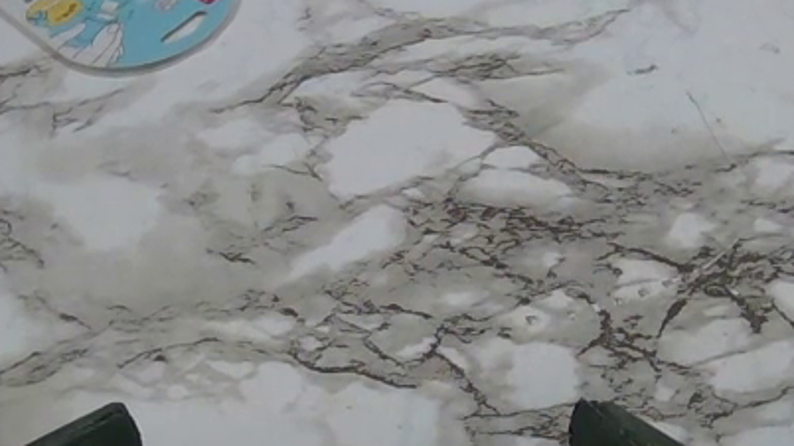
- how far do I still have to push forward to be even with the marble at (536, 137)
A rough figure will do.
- 13 cm from the fingertips.
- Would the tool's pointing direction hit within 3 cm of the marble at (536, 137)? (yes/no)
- no
